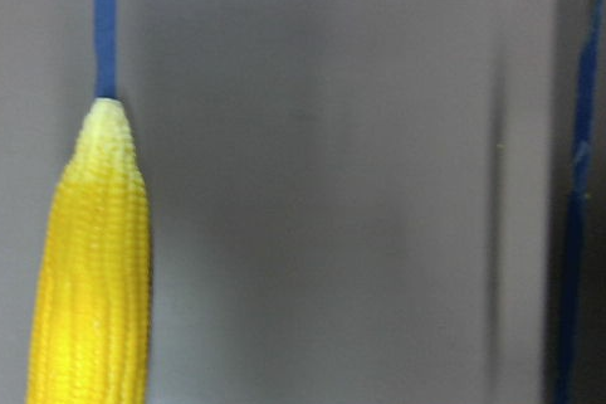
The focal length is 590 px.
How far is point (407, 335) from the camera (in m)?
0.313
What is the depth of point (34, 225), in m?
0.281
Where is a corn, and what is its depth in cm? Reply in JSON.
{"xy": [92, 305], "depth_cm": 25.3}
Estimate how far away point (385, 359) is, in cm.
31.5
